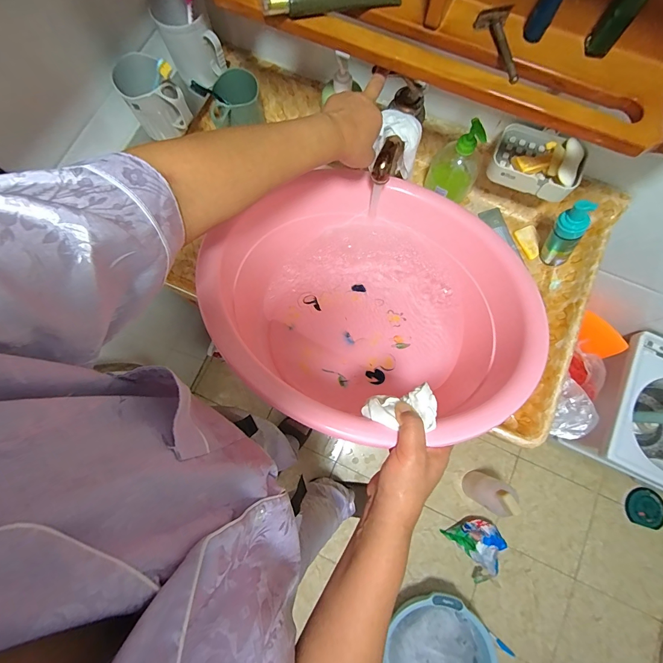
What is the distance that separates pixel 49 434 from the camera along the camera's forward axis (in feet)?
0.63

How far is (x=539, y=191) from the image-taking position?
0.56 m

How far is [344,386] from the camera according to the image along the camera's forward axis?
558mm

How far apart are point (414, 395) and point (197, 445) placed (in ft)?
0.68

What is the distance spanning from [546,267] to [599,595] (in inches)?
55.29

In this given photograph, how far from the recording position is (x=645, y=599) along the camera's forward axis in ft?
4.13

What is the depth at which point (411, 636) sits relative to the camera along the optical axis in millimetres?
1173

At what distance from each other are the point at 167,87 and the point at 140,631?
701 mm

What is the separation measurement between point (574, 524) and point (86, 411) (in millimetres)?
1705

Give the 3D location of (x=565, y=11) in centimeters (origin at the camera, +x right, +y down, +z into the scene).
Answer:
(27.7, -37.9, 40.2)

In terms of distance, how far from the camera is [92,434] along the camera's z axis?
21.1cm

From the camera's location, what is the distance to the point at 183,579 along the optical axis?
0.606 feet

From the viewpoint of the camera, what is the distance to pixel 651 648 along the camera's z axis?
1.21 metres

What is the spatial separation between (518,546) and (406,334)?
3.985 feet

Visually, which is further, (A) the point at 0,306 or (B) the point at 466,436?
(B) the point at 466,436

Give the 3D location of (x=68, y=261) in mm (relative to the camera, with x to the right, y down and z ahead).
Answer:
(-164, -44, 212)

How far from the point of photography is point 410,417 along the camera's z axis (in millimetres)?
324

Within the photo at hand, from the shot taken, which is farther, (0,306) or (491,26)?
(491,26)

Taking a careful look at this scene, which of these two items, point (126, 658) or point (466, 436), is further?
point (466, 436)

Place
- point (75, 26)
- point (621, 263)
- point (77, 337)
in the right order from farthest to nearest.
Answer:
point (621, 263), point (75, 26), point (77, 337)

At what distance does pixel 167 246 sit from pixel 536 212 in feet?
2.23

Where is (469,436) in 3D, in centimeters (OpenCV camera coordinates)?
(14.1, 10.8, 34.7)

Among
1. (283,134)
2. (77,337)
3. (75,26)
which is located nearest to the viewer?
(77,337)
